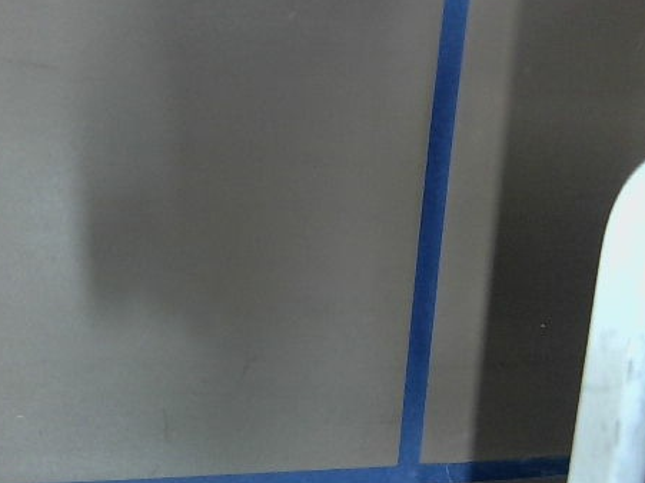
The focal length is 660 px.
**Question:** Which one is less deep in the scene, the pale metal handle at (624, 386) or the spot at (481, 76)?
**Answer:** pale metal handle at (624, 386)

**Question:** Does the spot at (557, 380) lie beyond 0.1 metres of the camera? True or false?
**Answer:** true

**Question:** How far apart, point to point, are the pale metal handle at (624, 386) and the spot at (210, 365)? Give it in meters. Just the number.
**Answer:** 0.167

